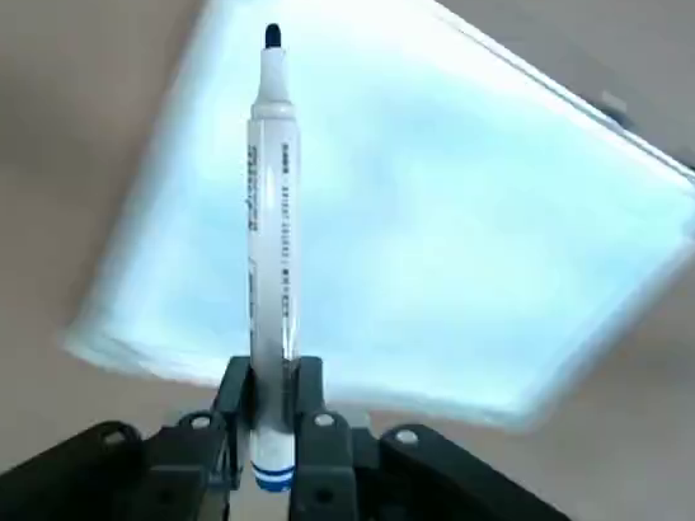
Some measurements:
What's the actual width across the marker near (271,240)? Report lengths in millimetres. 14 mm
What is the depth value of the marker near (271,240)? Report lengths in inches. 5.4 in
